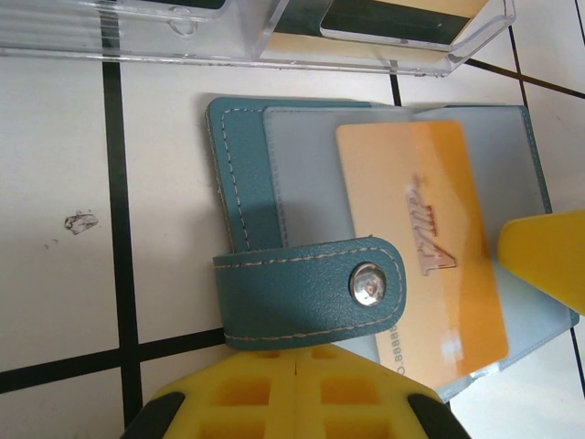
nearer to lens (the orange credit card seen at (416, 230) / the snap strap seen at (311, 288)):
The snap strap.
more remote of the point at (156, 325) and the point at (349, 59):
The point at (349, 59).
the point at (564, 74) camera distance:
0.222 m.
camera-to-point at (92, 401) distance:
0.075 m.
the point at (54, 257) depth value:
0.075 m.
